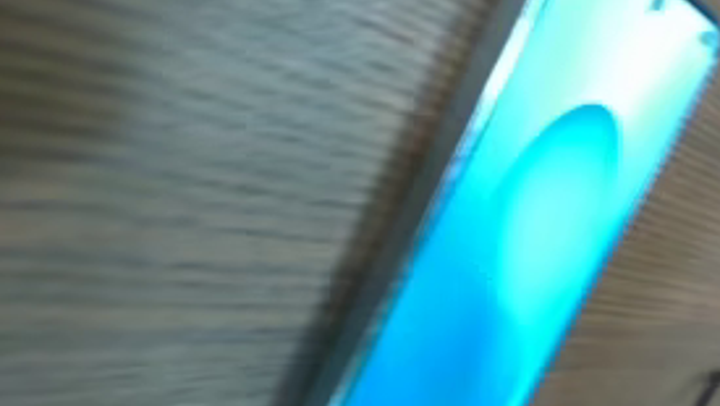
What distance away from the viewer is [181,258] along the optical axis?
0.114 meters

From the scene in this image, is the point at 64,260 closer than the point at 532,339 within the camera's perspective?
Yes

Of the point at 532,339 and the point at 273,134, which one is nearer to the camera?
the point at 273,134

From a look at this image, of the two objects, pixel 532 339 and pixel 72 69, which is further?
pixel 532 339

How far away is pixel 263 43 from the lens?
0.349 ft

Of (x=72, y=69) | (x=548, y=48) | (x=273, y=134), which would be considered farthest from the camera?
(x=548, y=48)

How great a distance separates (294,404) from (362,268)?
28 mm

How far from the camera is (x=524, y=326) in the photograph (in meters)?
0.178

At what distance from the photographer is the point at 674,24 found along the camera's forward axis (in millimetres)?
160

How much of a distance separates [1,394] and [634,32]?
11.8cm

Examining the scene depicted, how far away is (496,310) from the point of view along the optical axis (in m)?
0.166

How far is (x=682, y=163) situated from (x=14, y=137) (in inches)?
7.03

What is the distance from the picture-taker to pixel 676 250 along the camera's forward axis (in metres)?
0.249

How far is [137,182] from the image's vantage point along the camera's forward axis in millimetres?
103

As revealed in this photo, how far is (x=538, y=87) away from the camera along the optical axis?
5.50 inches

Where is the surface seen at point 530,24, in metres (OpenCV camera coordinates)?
(0.026, -0.028, 0.131)

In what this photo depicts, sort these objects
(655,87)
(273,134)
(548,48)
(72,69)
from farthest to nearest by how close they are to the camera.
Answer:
(655,87) → (548,48) → (273,134) → (72,69)

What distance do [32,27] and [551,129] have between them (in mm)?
92

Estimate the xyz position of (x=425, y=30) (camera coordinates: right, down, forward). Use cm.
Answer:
(1.0, -2.6, 12.6)

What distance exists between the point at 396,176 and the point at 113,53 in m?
0.058

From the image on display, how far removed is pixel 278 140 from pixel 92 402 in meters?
0.043

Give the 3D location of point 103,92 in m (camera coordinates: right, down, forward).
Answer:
(-0.029, -0.012, 0.094)

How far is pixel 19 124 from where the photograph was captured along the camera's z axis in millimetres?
88
